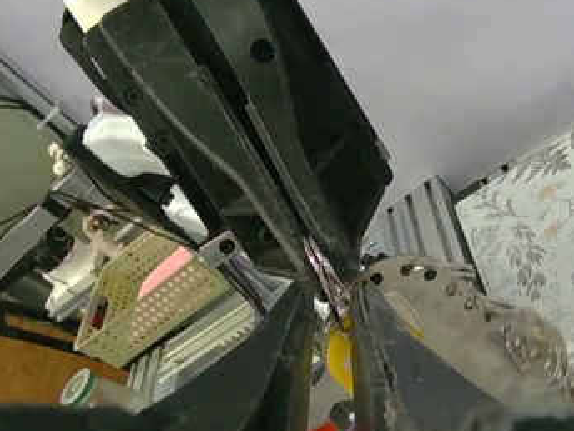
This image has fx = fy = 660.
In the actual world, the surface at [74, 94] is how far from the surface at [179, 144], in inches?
Around 23.2 in, point to point.

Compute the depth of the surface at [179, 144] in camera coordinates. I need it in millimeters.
Close to 227 mm.

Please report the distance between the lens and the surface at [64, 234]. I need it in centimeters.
147.2 cm from the camera.

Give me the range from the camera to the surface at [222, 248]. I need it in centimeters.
Approximately 25.1 cm.

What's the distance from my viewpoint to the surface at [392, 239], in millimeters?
Looks like 807 mm.

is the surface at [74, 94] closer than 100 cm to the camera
yes

